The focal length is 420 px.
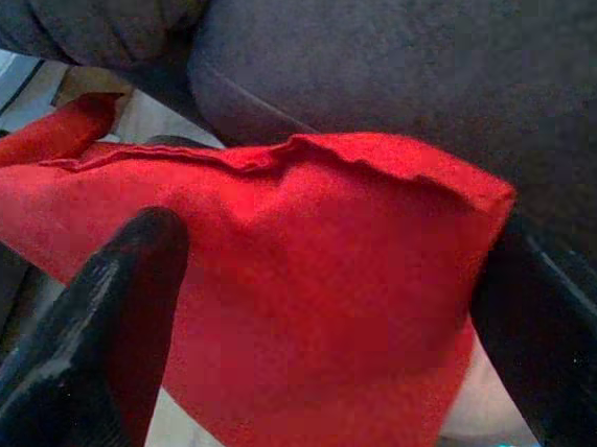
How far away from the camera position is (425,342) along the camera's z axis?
0.098 meters

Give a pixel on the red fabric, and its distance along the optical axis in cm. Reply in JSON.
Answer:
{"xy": [308, 265], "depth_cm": 9.5}

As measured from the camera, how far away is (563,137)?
0.133 metres

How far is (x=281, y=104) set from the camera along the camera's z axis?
0.219 metres

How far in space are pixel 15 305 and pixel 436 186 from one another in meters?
1.123

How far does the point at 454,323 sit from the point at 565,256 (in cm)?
2.9

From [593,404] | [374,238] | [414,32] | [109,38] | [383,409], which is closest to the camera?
[593,404]

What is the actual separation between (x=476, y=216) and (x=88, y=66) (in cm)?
24.3

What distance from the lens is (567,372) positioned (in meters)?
0.066

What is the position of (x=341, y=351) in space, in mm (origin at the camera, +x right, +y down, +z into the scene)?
(11, 32, 107)

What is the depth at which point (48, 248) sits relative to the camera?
0.439ft

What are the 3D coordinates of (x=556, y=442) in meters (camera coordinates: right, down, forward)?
(0.042, 0.035, 0.069)

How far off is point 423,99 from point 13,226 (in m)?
0.153

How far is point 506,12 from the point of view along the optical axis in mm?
135

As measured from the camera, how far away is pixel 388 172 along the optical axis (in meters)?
0.075

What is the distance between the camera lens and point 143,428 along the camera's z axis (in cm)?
7.4

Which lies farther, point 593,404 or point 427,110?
point 427,110

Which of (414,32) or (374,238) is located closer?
(374,238)
